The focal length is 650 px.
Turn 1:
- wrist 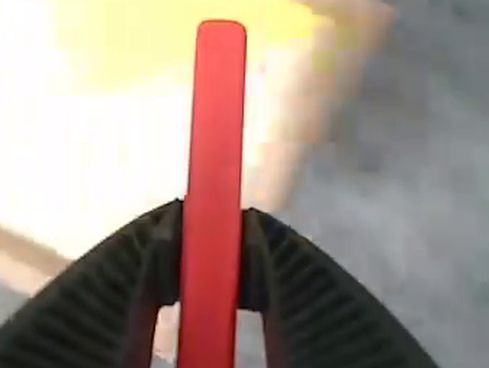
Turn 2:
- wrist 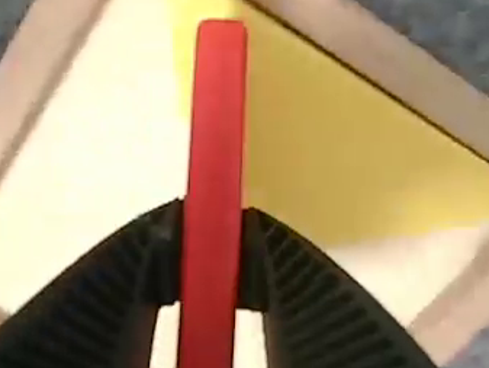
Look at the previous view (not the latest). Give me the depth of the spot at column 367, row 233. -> about 19.6 cm
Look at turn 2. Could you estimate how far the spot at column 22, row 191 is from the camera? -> about 14.7 cm
